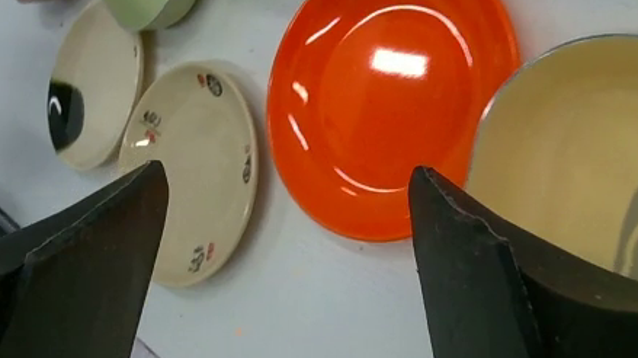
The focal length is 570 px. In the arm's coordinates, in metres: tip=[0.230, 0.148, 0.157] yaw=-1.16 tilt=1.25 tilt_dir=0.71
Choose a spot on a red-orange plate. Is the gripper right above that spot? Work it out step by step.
Red-orange plate: pixel (393, 58)
Spot straight below the gripper: (505, 209)
Offset right in the image ≈ -0.053 m
Offset up in the image ≈ 0.081 m
Image right, in the arm's axes = (cos(yaw), sin(yaw)) = (cos(-1.16), sin(-1.16)) = (0.399, -0.917)
Image up, in the arm's axes = (-sin(yaw), cos(yaw)) = (0.917, 0.399)
Move = offset right × image right + offset up × image up = -0.053 × (0.399, -0.917) + 0.081 × (0.917, 0.399) = (0.053, 0.081) m
Goal = tip + move = (0.230, 0.148) + (0.053, 0.081) = (0.283, 0.229) m
Length of the move = √(0.053² + 0.081²) = 0.097 m
Lined up (within 0.02 m)? 0.097 ≥ 0.02, so no
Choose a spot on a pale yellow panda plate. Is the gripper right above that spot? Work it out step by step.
Pale yellow panda plate: pixel (625, 147)
Spot straight below the gripper: (505, 209)
Offset right in the image ≈ 0.051 m
Offset up in the image ≈ 0.021 m
Image right, in the arm's axes = (cos(yaw), sin(yaw)) = (cos(-1.16), sin(-1.16)) = (0.399, -0.917)
Image up, in the arm's axes = (-sin(yaw), cos(yaw)) = (0.917, 0.399)
Move = offset right × image right + offset up × image up = 0.051 × (0.399, -0.917) + 0.021 × (0.917, 0.399) = (0.040, -0.038) m
Goal = tip + move = (0.230, 0.148) + (0.040, -0.038) = (0.270, 0.110) m
Length of the move = √(0.040² + (-0.038)²) = 0.055 m
Lined up (within 0.02 m)? 0.055 ≥ 0.02, so no
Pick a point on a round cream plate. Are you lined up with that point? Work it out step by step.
Round cream plate: pixel (189, 124)
Spot straight below the gripper: (505, 209)
Offset right in the image ≈ -0.226 m
Offset up in the image ≈ 0.069 m
Image right, in the arm's axes = (cos(yaw), sin(yaw)) = (cos(-1.16), sin(-1.16)) = (0.399, -0.917)
Image up, in the arm's axes = (-sin(yaw), cos(yaw)) = (0.917, 0.399)
Move = offset right × image right + offset up × image up = -0.226 × (0.399, -0.917) + 0.069 × (0.917, 0.399) = (-0.027, 0.235) m
Goal = tip + move = (0.230, 0.148) + (-0.027, 0.235) = (0.203, 0.383) m
Length of the move = √((-0.027)² + 0.235²) = 0.237 m
Lined up (within 0.02 m)? 0.237 ≥ 0.02, so no
